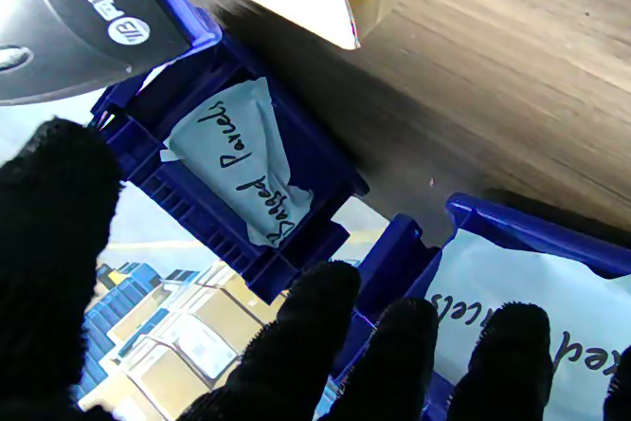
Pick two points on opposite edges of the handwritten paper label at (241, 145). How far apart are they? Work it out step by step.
Actual size ≈ 12.3 cm
Endpoints: (199, 105), (309, 208)
Size in the image = √((309 - 199)² + (208 - 105)²) = 151 px
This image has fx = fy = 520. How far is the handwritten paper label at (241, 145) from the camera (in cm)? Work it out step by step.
Depth = focal length · actual size / size in the image = 520 · 12.3 / 151 = 42.4 cm
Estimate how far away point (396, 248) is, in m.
0.324
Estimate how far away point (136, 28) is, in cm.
14.6
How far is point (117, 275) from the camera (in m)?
0.669
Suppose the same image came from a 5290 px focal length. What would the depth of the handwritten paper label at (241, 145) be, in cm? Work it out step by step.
Depth = focal length · actual size / size in the image = 5290 · 12.3 / 151 = 430.9 cm
